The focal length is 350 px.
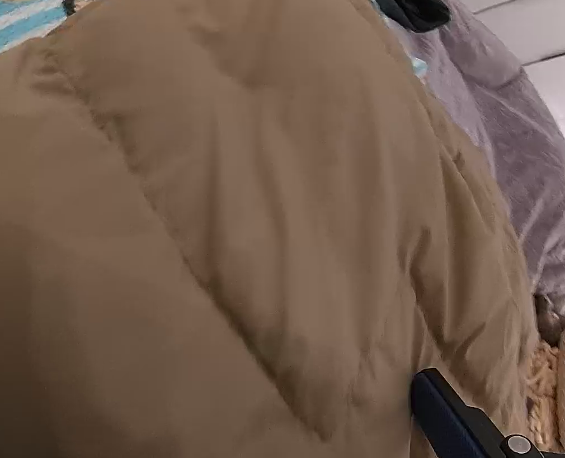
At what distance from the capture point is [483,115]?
674 mm

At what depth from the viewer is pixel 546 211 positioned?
617 millimetres

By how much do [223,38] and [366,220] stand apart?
0.206 ft

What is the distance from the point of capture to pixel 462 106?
0.528 metres

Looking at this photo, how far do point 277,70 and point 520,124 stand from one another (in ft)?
2.759

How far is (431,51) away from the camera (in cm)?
43.6

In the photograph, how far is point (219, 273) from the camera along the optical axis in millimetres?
66

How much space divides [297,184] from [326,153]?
0.046ft

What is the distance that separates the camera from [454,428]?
73 mm

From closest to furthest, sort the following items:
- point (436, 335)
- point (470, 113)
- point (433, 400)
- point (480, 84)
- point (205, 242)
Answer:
point (205, 242) → point (433, 400) → point (436, 335) → point (470, 113) → point (480, 84)

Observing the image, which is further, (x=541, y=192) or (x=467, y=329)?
(x=541, y=192)

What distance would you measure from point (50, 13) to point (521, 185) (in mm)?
826

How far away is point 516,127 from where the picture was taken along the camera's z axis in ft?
2.169

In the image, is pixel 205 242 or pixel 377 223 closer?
pixel 205 242

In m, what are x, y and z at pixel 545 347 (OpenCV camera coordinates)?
(0.657, 0.266, 0.634)

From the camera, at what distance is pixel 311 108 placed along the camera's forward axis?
0.295 ft

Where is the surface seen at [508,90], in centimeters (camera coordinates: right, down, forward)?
(59.0, -38.3, 71.4)

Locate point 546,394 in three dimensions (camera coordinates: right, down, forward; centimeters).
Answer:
(63.0, 35.9, 56.4)

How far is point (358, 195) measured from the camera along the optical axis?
92mm

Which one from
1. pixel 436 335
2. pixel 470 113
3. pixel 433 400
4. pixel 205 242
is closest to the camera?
pixel 205 242

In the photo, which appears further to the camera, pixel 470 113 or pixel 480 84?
pixel 480 84

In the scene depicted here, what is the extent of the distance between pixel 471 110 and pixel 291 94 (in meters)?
0.679
